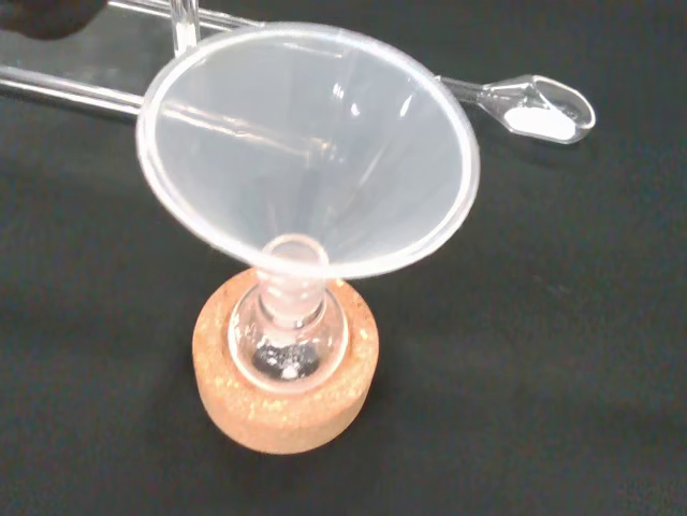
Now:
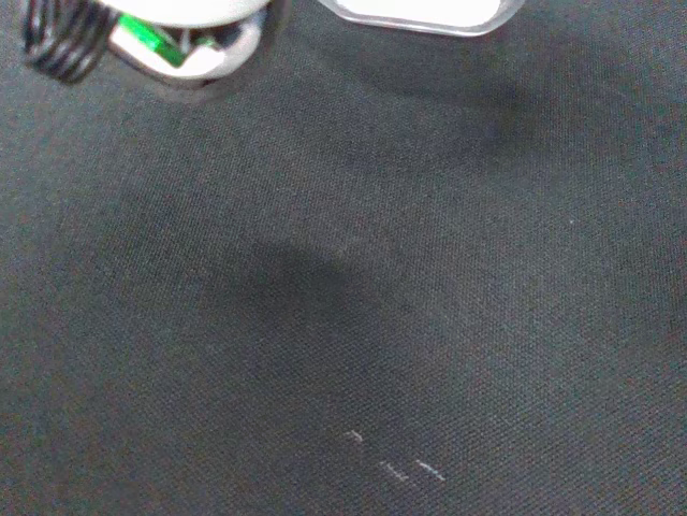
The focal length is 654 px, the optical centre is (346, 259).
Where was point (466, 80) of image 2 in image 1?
[565, 161]
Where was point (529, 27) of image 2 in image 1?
[589, 142]
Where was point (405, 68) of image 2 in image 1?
[540, 154]
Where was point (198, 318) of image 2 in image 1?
[476, 238]
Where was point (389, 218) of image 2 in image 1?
[541, 210]
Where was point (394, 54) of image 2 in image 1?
[535, 148]
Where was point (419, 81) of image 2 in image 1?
[546, 159]
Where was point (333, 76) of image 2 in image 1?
[511, 155]
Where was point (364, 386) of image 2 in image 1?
[540, 264]
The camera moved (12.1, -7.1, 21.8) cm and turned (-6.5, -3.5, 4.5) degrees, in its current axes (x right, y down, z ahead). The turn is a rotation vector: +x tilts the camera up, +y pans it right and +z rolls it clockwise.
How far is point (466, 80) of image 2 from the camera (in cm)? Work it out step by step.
Same point in image 1: (565, 161)
Lens distortion: small
Corrected for the turn = (565, 161) rotated by (6.5, 3.5, -4.5) degrees = (605, 61)
Parallax in x = 605 − 466 = 139 px
Pixels from centre = 605 − 346 = 259 px
Depth = (focal length × move right − pixels from centre × move ahead) ÷ parallax = (654 × 12.1 − 259 × 21.8) ÷ 139 = (7913.4 − 5646.2) ÷ 139 = 2267.2 ÷ 139 = 16.3 cm
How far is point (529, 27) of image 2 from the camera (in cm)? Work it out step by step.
Same point in image 1: (589, 142)
Lens distortion: small
Corrected for the turn = (589, 142) rotated by (6.5, 3.5, -4.5) degrees = (630, 38)
Parallax in x = 630 − 529 = 101 px
Pixels from centre = 630 − 346 = 284 px
Depth = (focal length × move right − pixels from centre × move ahead) ÷ parallax = (654 × 12.1 − 284 × 21.8) ÷ 101 = (7913.4 − 6191.2) ÷ 101 = 1722.2 ÷ 101 = 17.1 cm
